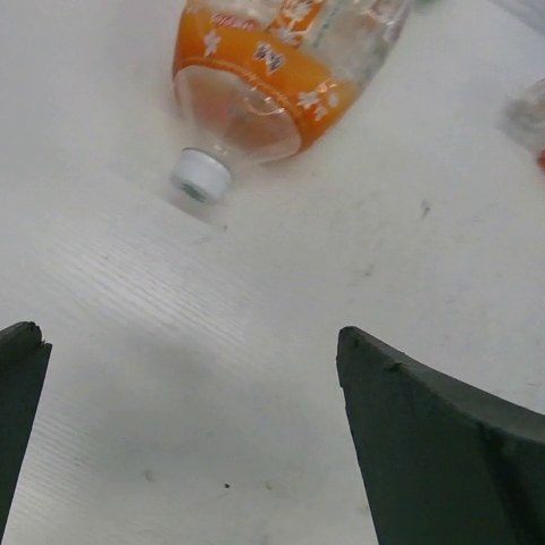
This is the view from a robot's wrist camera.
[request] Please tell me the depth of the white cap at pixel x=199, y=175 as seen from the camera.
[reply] 251 millimeters.
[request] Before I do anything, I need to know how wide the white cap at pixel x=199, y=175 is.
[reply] It measures about 29 millimeters.
